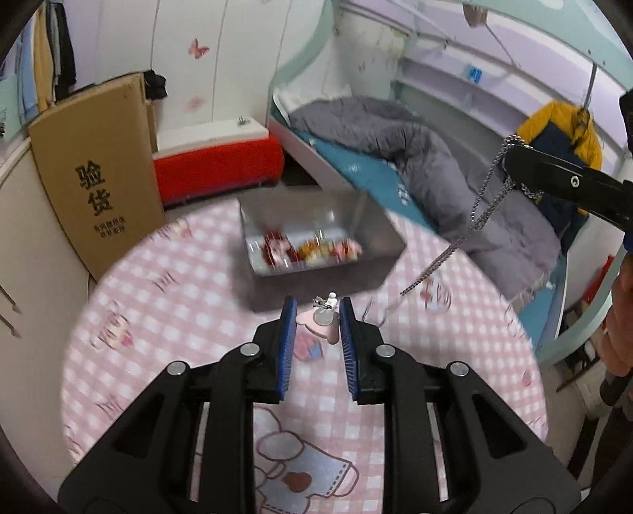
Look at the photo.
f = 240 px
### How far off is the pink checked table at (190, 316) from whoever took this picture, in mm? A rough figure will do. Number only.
199

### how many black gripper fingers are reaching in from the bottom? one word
Two

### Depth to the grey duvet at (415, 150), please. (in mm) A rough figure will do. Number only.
1024

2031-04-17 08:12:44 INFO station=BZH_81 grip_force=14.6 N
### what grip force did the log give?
14.6 N

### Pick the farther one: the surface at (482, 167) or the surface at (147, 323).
surface at (482, 167)

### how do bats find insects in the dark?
Most of them use echolocation, making high-pitched calls and listening for the echoes.

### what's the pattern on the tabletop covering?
It's a pink and white check with cartoon characters printed on it.

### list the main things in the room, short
table, open box, cardboard box, bed, clothes

